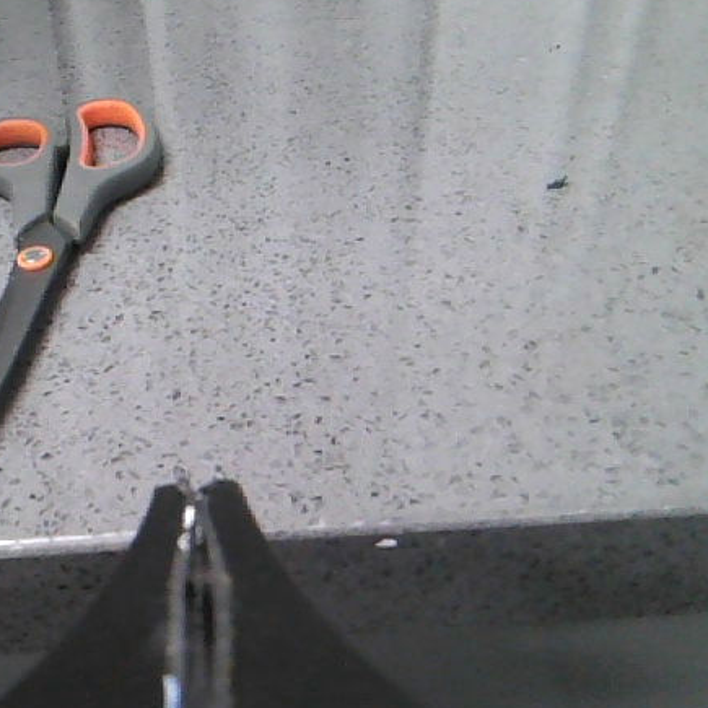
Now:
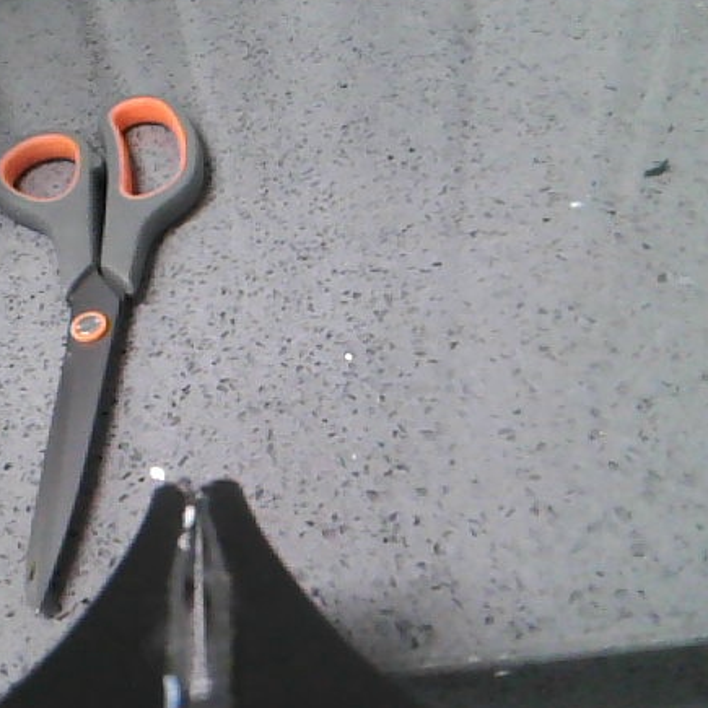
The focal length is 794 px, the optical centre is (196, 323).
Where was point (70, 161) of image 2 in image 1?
[36, 145]
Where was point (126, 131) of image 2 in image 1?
[91, 128]
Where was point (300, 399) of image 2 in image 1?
[224, 328]
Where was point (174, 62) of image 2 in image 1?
[143, 86]
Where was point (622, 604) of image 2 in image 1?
[496, 487]
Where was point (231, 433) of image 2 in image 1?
[157, 350]
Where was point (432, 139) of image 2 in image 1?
[365, 153]
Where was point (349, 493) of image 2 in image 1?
[259, 398]
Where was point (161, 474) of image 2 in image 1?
[86, 379]
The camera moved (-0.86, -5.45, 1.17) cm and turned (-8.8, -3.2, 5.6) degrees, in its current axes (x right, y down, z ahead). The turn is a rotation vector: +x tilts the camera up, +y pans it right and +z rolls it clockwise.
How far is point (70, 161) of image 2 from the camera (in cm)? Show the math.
Same point in image 1: (36, 145)
Lens distortion: small
With the camera's turn undone = (36, 145) rotated by (8.8, 3.2, -5.6) degrees = (52, 29)
Disparity in y = 29 - 161 = -132 px
Pixels from centre = 29 - 323 = -294 px
Depth = (focal length * move down - pixels from centre * move ahead) / disparity = (794 * (-5.45) - (-294) * 1.17) / (-132) = (-4327.3 - (-343.98)) / (-132) = -3983.32 / (-132) = 30.2 cm
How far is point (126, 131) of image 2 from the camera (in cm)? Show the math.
Same point in image 1: (91, 128)
Lens distortion: small
With the camera's turn undone = (91, 128) rotated by (8.8, 3.2, -5.6) degrees = (106, 4)
Disparity in y = 4 - 131 = -127 px
Pixels from centre = 4 - 323 = -319 px
Depth = (focal length * move down - pixels from centre * move ahead) / disparity = (794 * (-5.45) - (-319) * 1.17) / (-127) = (-4327.3 - (-373.23)) / (-127) = -3954.07 / (-127) = 31.1 cm
